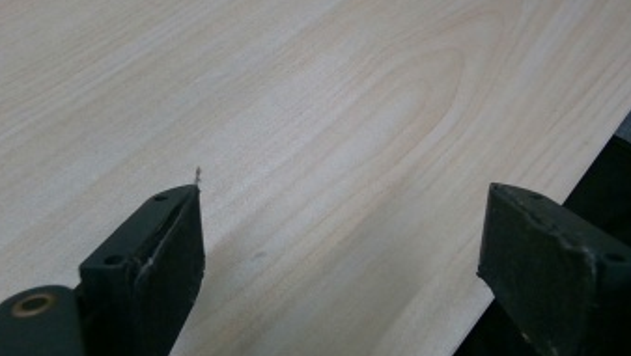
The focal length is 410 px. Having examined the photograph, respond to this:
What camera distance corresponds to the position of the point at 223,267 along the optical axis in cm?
11.6

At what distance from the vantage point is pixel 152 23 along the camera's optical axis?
14.6cm

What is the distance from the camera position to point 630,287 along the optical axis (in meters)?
0.063

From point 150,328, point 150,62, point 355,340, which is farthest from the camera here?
point 150,62

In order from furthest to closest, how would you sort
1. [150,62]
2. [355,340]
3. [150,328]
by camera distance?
[150,62] → [355,340] → [150,328]

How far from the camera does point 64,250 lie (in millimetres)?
113

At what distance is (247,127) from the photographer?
0.135m

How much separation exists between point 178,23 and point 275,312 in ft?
0.354

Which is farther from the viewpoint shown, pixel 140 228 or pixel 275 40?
pixel 275 40

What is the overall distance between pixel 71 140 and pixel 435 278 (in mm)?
120

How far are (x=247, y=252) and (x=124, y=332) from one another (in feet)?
0.185

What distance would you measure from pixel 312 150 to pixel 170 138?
46 mm

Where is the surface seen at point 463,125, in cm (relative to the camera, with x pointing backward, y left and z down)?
(-14.5, -5.3, -1.9)

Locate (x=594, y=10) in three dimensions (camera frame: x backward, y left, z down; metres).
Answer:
(-0.176, -0.121, -0.073)

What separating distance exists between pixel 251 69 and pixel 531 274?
0.108 m

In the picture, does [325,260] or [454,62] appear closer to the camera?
[325,260]

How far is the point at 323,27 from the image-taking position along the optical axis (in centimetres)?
15.5

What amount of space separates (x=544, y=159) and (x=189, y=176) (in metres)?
0.122

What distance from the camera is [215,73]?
0.141m

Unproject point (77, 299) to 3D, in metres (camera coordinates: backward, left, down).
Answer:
(-0.062, 0.037, 0.019)

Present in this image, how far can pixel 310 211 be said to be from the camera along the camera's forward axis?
12.6cm

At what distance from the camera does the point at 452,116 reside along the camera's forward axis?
0.479 ft

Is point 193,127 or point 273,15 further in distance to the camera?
point 273,15
